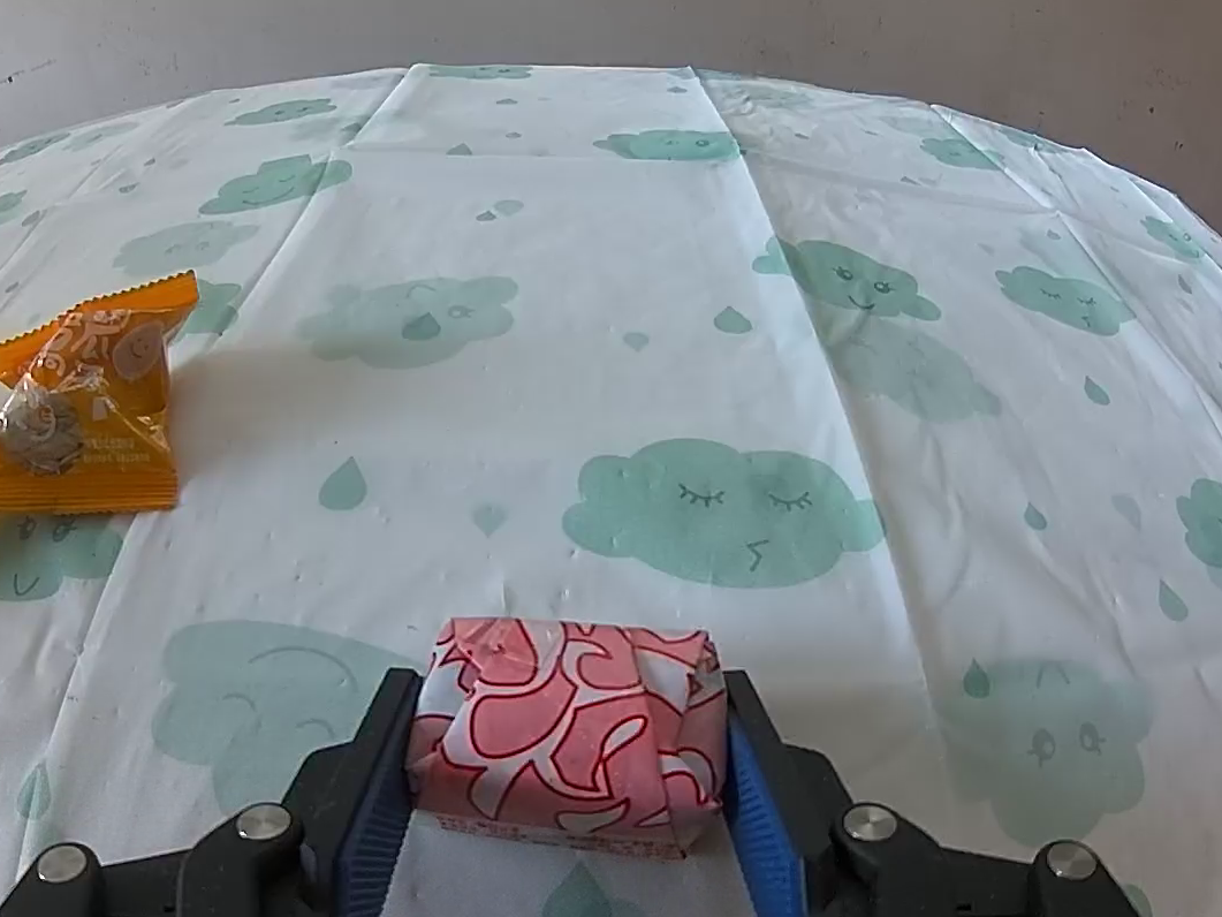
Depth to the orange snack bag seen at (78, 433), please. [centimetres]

14.8 centimetres

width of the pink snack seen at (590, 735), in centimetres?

4.7 centimetres

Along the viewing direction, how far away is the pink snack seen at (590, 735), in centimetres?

9.7 centimetres

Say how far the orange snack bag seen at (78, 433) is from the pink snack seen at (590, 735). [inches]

5.7 inches

